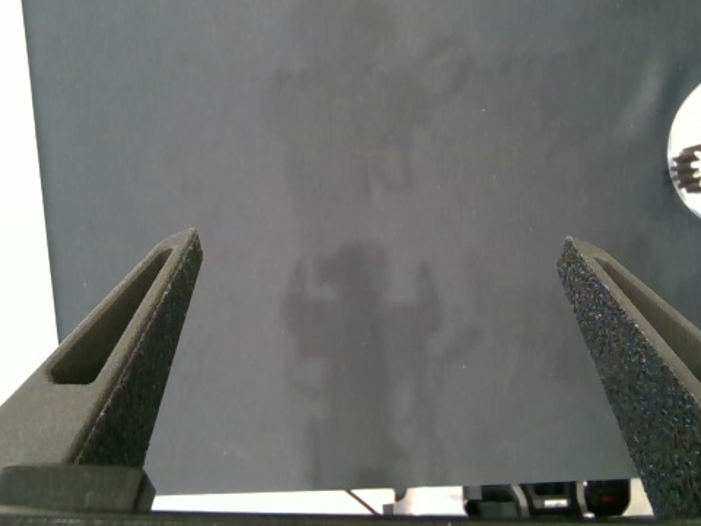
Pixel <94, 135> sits 40 centimeters from the camera.
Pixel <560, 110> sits 40 centimeters from the camera.
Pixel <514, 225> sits 41 centimeters from the camera.
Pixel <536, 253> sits 41 centimeters from the camera.
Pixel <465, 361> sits 42 centimeters from the camera.
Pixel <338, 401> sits 42 centimeters from the camera.
